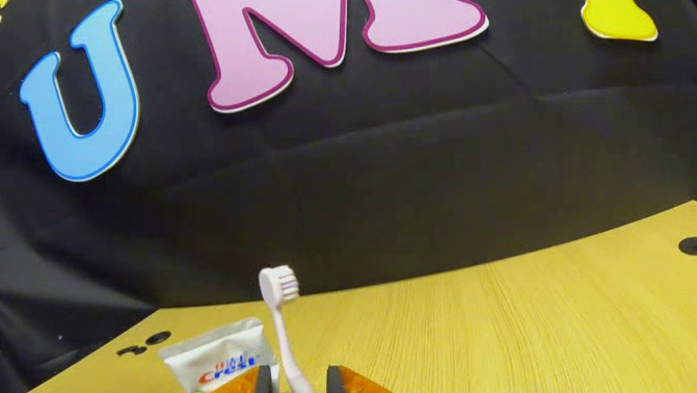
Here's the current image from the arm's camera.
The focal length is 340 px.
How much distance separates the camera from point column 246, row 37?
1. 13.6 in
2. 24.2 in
1.
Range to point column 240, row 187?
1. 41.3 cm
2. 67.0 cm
1.
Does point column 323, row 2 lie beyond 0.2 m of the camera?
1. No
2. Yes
2.
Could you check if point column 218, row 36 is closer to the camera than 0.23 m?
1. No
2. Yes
1.
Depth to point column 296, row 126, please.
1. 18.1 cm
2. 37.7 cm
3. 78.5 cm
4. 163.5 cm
2.
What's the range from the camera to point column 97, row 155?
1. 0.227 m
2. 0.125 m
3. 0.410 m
3.
